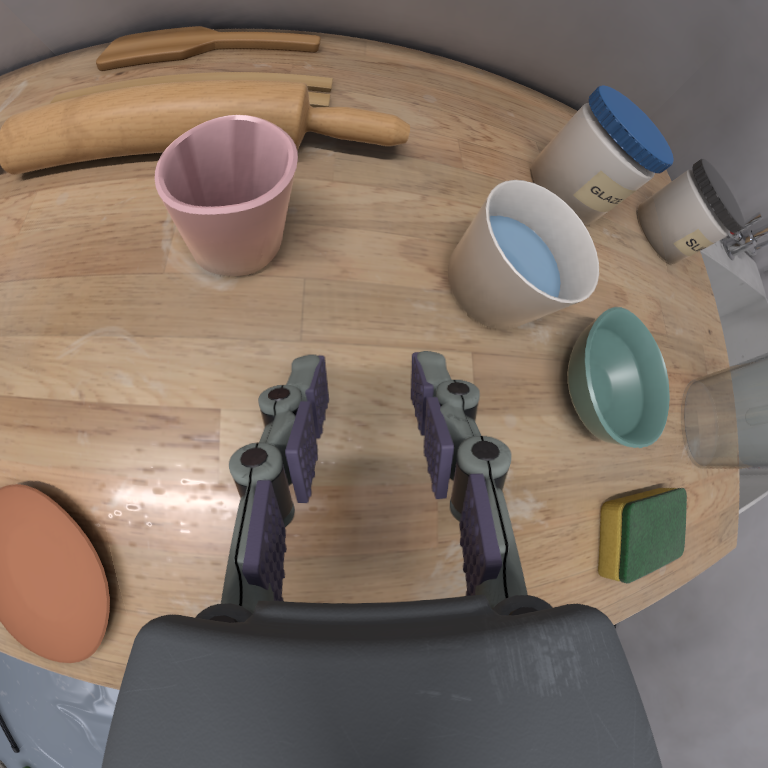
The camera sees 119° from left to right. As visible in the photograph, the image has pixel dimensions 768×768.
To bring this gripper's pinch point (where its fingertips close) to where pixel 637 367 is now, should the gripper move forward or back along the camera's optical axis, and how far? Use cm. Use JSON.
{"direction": "forward", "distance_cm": 11.7}

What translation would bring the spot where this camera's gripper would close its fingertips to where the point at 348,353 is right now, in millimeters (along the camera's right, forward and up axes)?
(-16, 82, 25)

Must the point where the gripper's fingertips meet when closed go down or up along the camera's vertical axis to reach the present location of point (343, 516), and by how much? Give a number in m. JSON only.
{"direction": "down", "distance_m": 0.069}

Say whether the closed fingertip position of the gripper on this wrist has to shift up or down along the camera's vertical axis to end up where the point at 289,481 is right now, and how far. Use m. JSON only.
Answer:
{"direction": "down", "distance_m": 0.025}

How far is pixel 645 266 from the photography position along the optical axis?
0.33 metres

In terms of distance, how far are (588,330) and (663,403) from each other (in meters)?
0.10

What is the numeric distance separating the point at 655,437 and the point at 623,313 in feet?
0.31

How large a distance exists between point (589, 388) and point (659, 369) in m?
0.10

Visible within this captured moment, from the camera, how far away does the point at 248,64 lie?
0.25 metres

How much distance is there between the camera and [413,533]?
0.690 feet

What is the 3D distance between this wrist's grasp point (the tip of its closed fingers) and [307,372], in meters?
0.03

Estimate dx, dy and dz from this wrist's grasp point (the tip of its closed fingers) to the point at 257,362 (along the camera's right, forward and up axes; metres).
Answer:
(-0.068, 0.066, 0.019)

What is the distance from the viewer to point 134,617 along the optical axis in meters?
0.15

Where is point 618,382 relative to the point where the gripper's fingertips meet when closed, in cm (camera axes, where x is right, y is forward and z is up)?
(20.0, 12.5, 0.7)

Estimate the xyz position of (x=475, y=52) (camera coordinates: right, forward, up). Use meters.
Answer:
(0.113, 0.318, 0.409)

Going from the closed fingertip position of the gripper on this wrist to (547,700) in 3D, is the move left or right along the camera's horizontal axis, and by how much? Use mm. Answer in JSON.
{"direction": "right", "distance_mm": 26}

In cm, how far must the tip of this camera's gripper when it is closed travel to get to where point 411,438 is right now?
8.8

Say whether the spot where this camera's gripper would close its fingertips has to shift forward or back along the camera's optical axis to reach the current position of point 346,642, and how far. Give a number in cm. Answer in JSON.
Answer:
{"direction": "back", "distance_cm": 9.8}

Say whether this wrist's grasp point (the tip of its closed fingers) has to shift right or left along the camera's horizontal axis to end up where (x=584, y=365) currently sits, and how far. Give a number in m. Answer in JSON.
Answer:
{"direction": "right", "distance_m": 0.133}

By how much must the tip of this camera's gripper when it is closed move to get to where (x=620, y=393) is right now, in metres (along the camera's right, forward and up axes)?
(0.201, 0.123, -0.002)
